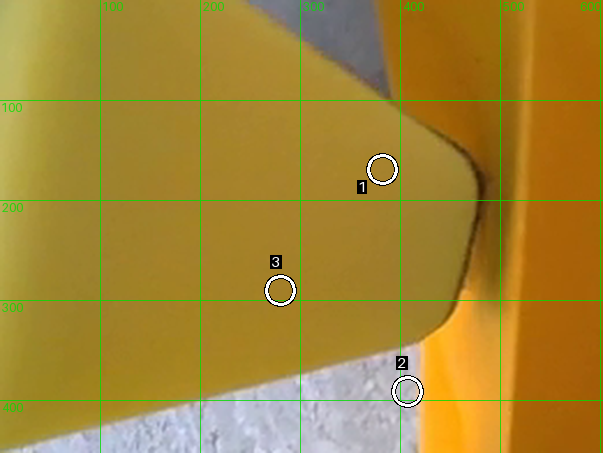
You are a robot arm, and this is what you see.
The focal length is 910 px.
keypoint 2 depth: 12.8 cm.
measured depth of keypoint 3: 6.4 cm.
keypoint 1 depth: 6.8 cm.
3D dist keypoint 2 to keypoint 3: 6.8 cm.
